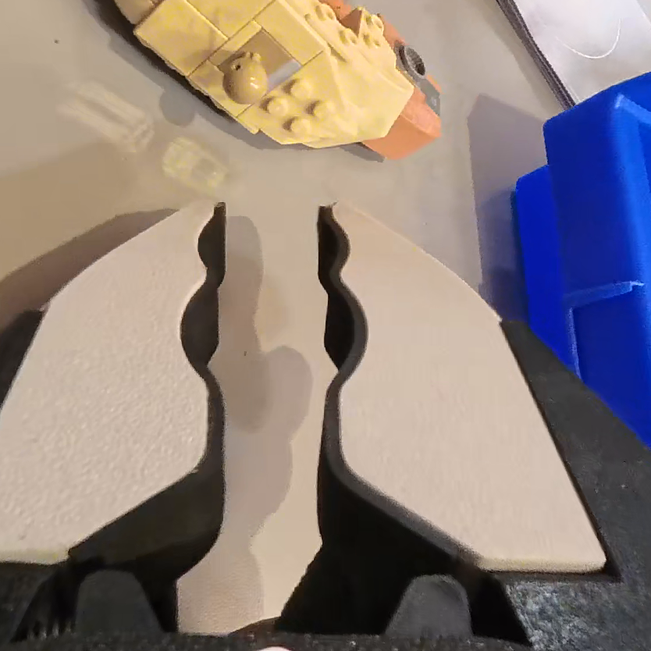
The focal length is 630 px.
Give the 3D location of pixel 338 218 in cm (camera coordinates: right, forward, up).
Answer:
(0.2, 11.9, 2.1)

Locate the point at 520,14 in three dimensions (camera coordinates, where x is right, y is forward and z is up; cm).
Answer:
(8.3, 26.5, 13.7)

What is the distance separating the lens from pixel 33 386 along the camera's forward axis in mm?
80

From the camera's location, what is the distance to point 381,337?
93 mm

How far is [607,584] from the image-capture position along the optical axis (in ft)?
0.22

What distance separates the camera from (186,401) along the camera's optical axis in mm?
81

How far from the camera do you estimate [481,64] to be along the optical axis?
24.9 centimetres

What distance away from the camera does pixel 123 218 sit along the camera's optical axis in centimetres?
14.4

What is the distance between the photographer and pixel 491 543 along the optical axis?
70mm

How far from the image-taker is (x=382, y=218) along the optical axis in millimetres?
199

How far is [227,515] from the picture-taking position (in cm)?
15.1
